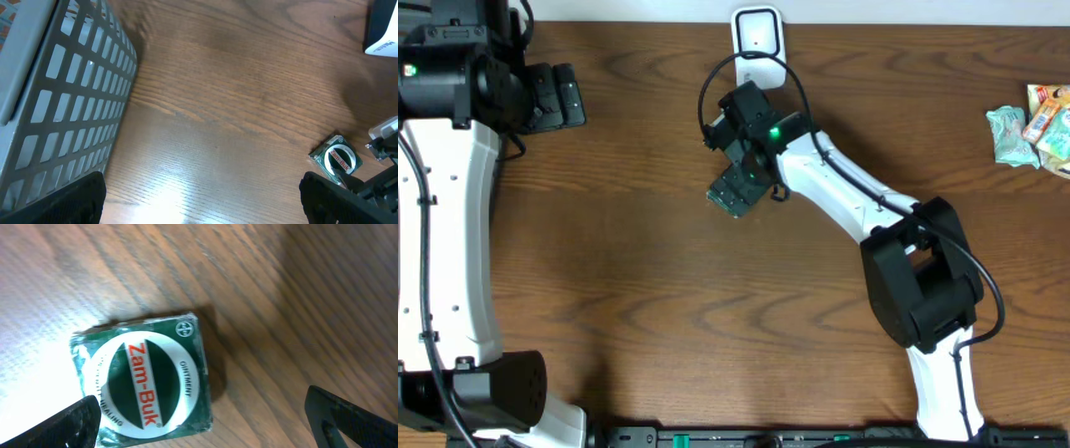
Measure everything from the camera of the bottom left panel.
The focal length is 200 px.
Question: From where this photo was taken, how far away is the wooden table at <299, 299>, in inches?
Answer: Somewhere near 4.9in.

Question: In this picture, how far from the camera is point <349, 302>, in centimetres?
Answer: Approximately 12.7cm.

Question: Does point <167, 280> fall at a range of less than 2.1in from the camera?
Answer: no

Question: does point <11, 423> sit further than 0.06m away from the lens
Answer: yes

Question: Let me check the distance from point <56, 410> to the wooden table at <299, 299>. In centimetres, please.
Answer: Close to 16.8cm.

